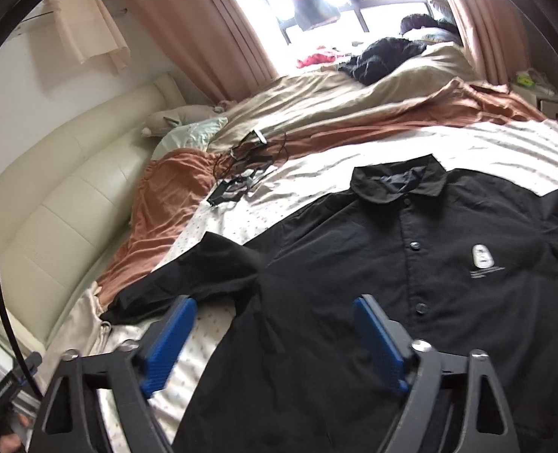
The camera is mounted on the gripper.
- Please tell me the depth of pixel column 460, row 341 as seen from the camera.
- It's roughly 154 millimetres from the lens.
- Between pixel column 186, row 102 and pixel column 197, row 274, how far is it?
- It comes to 1495 millimetres.
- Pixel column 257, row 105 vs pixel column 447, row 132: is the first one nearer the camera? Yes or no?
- no
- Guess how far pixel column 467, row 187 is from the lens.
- It's 295 millimetres away.
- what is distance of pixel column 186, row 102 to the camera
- Estimated at 1407 millimetres.
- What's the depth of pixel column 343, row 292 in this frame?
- 268 millimetres, roughly.
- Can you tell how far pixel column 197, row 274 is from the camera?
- 408 millimetres or so.
